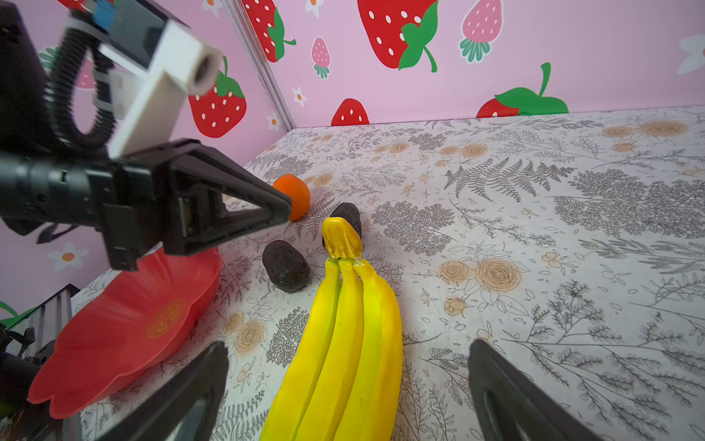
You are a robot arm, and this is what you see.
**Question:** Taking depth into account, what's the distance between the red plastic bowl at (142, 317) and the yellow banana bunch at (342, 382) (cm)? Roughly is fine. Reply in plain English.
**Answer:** The red plastic bowl at (142, 317) and the yellow banana bunch at (342, 382) sit about 38 centimetres from each other.

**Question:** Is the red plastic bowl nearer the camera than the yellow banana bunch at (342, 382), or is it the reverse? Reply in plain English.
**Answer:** Between the red plastic bowl and the yellow banana bunch at (342, 382), the lens is nearest to the yellow banana bunch.

